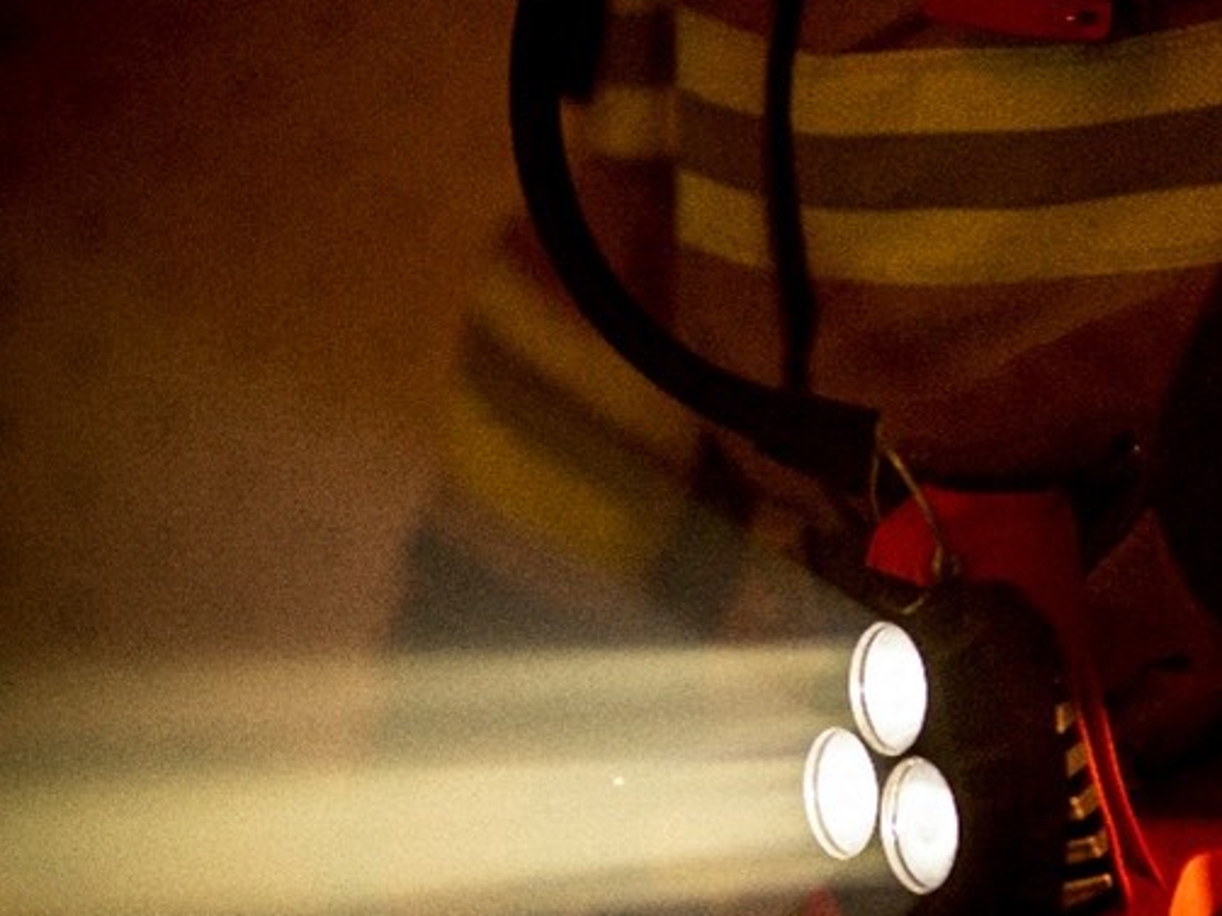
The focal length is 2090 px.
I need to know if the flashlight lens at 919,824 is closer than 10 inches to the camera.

No.

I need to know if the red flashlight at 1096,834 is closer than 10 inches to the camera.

No.

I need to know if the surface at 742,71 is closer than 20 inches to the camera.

No.

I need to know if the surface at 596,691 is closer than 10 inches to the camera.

No.

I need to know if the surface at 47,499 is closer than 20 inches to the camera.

No.

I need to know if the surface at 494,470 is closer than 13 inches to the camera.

No.

